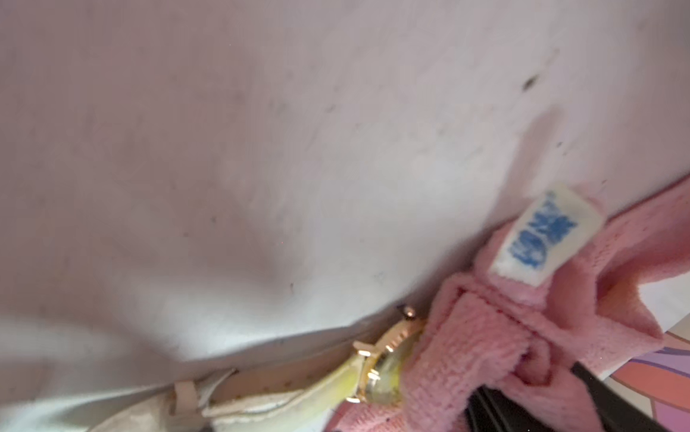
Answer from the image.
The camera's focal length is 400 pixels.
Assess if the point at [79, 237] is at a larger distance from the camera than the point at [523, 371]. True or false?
False.
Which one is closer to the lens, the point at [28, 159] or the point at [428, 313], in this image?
Looking at the point at [28, 159] and the point at [428, 313], the camera sits closer to the point at [28, 159].
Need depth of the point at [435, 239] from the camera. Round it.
The distance from the camera to the point at [435, 239] is 11cm.
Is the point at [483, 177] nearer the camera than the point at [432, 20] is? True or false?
False.
